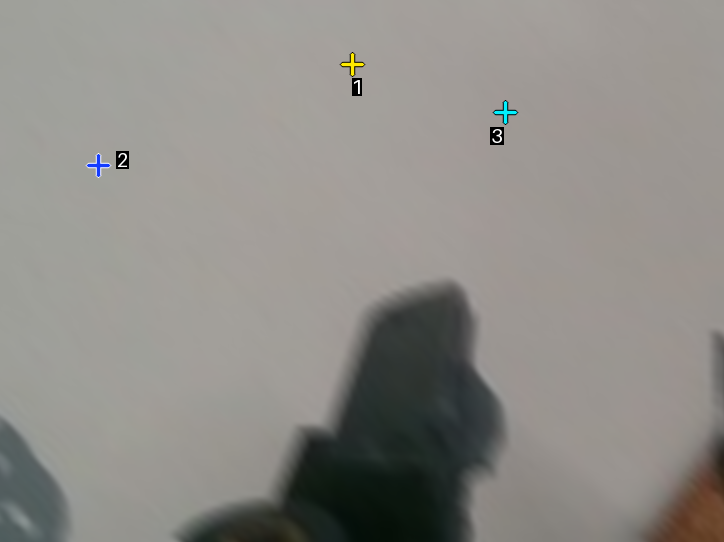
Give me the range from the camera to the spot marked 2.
Roughly 18.5 centimeters.
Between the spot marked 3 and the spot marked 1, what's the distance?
My estimate is 2.9 centimeters.
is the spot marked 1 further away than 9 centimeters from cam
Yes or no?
Yes
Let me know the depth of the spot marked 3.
Roughly 17.5 centimeters.
